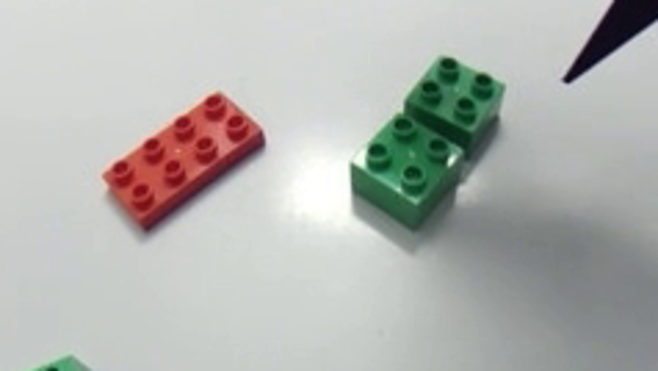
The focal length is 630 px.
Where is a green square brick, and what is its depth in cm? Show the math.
Location: (410, 164)
Opposite edges: (376, 204), (437, 136)
Size in the image = √((437 - 376)² + (204 - 136)²) = 91 px
Real size ≈ 3.5 cm
Depth = focal length · real size / size in the image = 630 · 3.5 / 91 = 24.2 cm
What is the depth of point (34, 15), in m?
0.323
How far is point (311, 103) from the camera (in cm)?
26.9
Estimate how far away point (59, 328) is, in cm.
23.1
